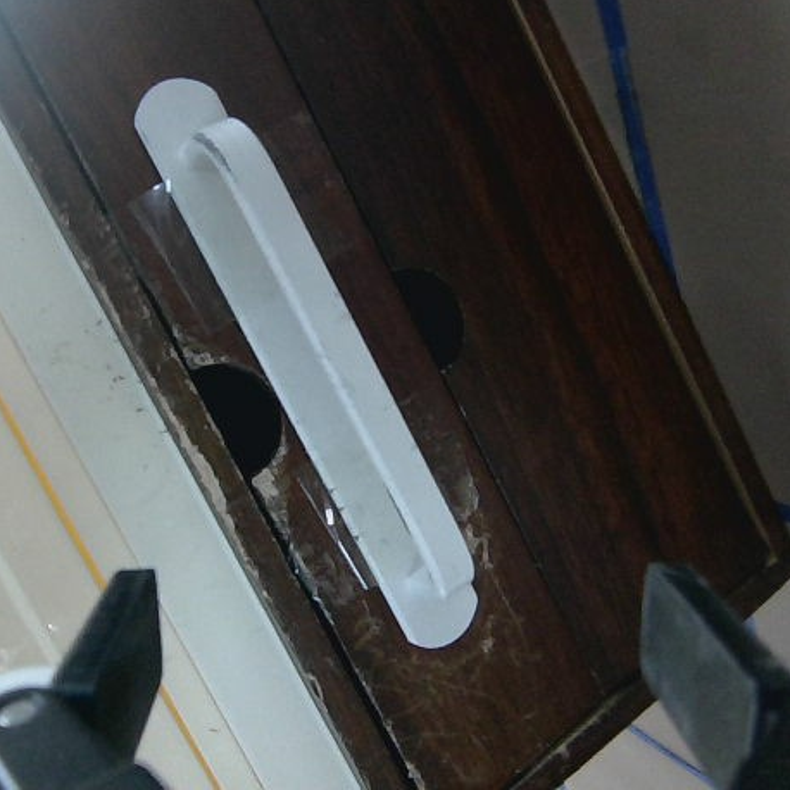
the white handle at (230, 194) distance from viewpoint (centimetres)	24.7
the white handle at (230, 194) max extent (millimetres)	206
